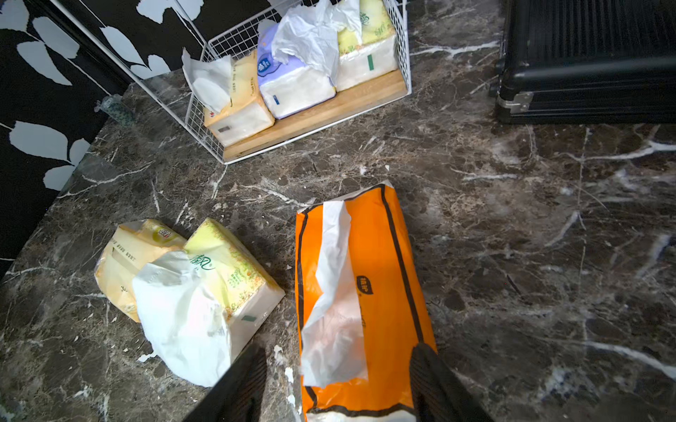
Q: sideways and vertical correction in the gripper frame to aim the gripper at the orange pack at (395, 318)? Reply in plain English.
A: Aligning the claw with the orange pack at (395, 318) in the tool frame takes 3.8 centimetres to the right and 3.3 centimetres down.
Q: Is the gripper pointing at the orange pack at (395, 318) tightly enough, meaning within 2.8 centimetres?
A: No.
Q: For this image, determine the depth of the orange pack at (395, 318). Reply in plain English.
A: From the lens, the orange pack at (395, 318) is about 15.0 centimetres away.
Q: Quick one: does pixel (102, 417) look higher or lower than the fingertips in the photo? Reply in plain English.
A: Pixel (102, 417) is lower in the photo.
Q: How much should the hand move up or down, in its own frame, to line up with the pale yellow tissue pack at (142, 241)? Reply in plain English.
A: The gripper's vertical error to the pale yellow tissue pack at (142, 241), expressed in its own frame, is 7.0 centimetres down.
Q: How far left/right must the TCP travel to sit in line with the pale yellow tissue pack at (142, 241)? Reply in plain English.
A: To be in line with the pale yellow tissue pack at (142, 241), the fingertips should slide 24.4 centimetres to the left.
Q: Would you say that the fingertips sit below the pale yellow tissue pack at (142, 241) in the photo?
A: Yes.
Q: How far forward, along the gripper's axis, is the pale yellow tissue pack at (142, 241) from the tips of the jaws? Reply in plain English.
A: Only counting the approach direction, the pale yellow tissue pack at (142, 241) is forward of the fingertip plane by 18.8 centimetres.
